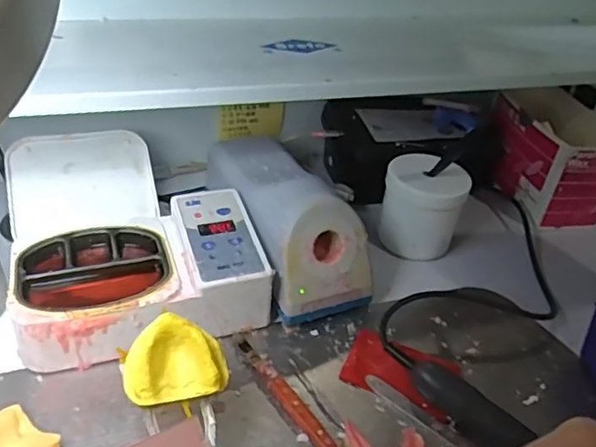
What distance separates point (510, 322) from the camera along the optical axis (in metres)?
0.495

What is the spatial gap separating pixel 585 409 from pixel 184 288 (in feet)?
1.026

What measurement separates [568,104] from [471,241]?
21.2cm

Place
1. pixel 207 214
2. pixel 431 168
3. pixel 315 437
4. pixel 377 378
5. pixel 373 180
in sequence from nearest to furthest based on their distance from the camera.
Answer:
pixel 315 437 → pixel 377 378 → pixel 207 214 → pixel 431 168 → pixel 373 180

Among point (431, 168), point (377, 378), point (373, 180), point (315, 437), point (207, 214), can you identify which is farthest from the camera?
point (373, 180)

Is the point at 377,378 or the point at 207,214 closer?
the point at 377,378

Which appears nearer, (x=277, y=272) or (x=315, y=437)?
(x=315, y=437)

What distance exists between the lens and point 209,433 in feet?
1.147

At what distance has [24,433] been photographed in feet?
1.199

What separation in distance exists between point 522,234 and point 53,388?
46.2 cm

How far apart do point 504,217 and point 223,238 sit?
1.079ft

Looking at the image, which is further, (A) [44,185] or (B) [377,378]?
(A) [44,185]

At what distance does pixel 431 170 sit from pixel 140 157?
27.8 cm

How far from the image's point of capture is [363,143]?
2.036 ft

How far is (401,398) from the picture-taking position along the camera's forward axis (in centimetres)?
41.7

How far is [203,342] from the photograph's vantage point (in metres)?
0.353

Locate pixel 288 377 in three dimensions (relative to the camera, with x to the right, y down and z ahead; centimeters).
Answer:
(-0.7, 11.6, 42.6)

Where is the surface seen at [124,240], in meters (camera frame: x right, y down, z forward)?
(-0.145, 0.014, 0.469)

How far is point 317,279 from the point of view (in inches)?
18.06

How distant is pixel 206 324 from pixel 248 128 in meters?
0.286

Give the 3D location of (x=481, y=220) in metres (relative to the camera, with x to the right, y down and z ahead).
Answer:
(0.205, -0.003, 0.633)

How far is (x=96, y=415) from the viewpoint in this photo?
0.387 metres

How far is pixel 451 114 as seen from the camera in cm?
63.6
